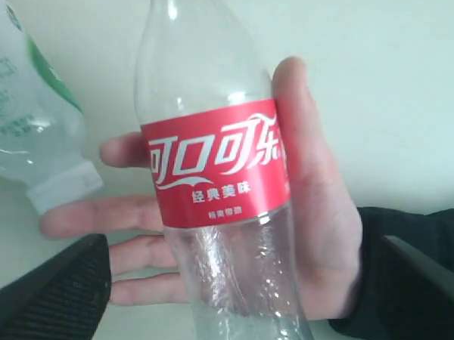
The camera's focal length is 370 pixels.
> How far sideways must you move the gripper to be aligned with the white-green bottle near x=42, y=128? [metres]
0.11 metres left.
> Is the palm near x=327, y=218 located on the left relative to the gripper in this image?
No.
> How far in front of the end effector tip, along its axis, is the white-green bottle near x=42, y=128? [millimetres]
~103 millimetres.
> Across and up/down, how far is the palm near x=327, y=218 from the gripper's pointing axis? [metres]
0.04 metres right; 0.02 metres down.
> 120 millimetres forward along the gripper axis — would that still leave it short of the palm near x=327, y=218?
No.
